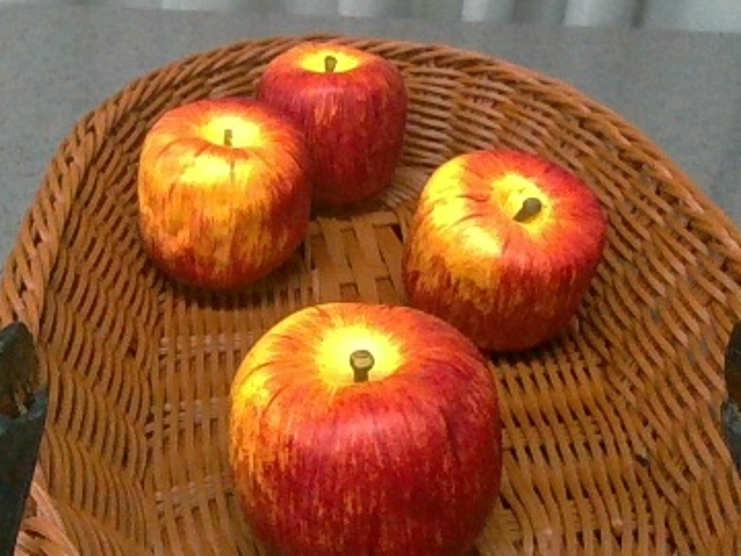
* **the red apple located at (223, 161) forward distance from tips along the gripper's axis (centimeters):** 18
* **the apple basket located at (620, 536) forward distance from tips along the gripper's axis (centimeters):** 7
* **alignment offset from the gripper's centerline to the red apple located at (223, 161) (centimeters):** left: 3, down: 8
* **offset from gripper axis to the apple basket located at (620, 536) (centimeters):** right: 9, down: 14
